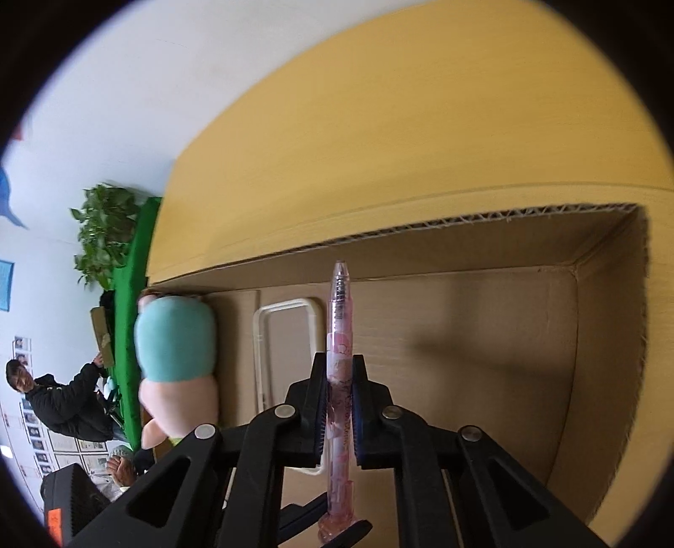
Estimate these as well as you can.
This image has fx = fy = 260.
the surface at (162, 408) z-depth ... 19.4cm
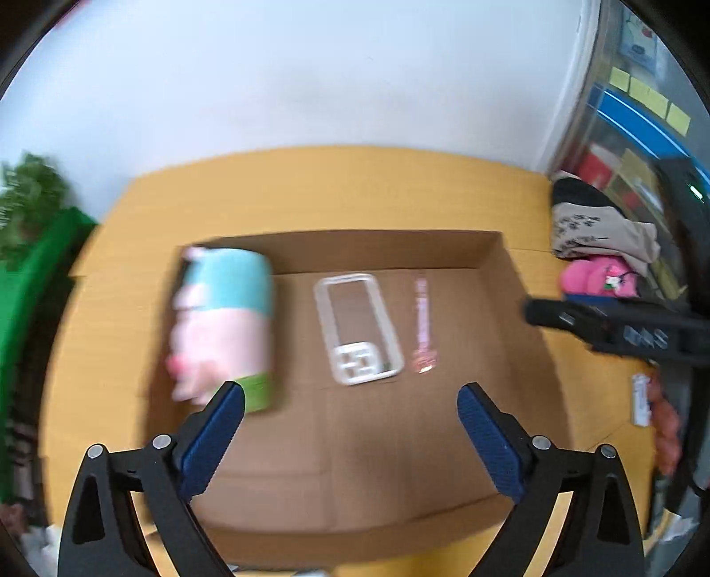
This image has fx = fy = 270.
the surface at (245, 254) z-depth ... 27.4cm
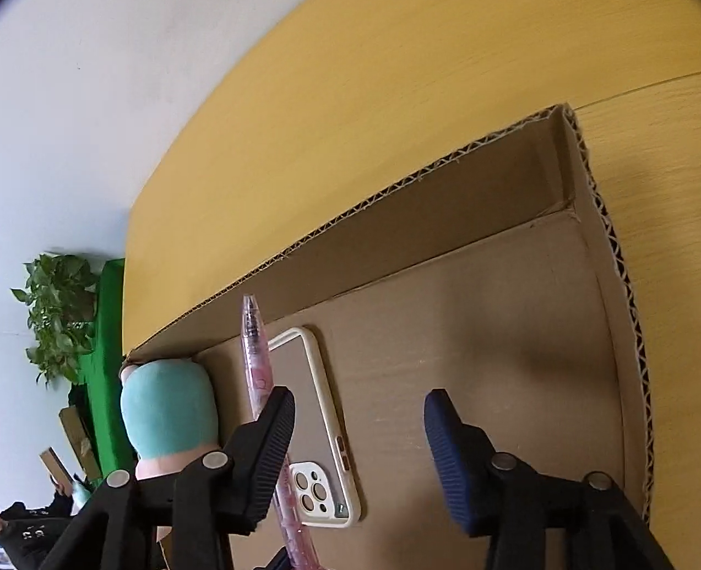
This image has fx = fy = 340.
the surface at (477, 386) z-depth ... 15.5cm
